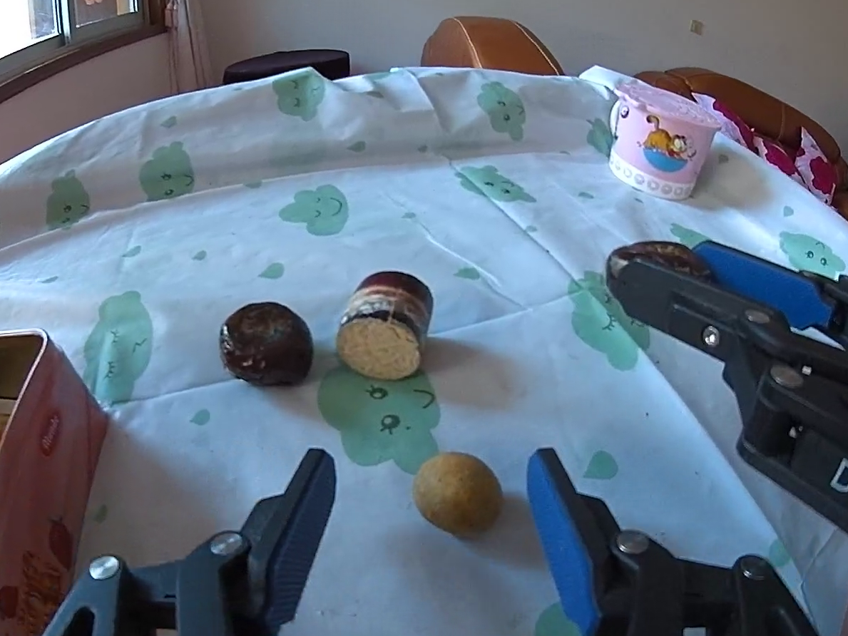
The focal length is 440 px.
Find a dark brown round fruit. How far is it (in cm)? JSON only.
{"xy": [267, 344], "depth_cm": 15.2}
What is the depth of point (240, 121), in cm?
28.4
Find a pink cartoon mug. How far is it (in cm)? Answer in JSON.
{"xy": [663, 135], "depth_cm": 29.2}
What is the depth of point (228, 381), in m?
0.163
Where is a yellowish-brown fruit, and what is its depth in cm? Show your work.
Position in the image: (457, 492)
Opposite edges: (436, 526), (480, 460)
Size in pixels = √((480 - 436)² + (526 - 460)²) = 79 px
True size ≈ 2.3 cm
Distance from the camera = focal length · true size / size in pixels = 440 · 2.3 / 79 = 12.8 cm
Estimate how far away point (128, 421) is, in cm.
14.4
